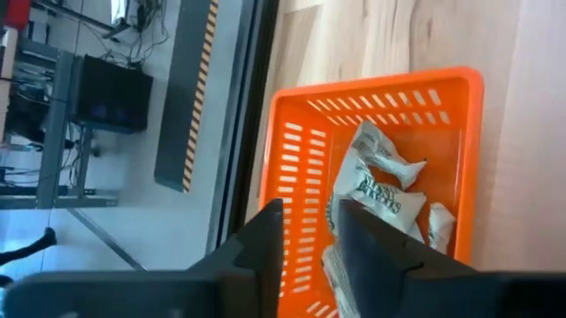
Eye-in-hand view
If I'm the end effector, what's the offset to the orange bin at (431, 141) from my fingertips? right by 76mm, up by 9mm and forward by 66mm
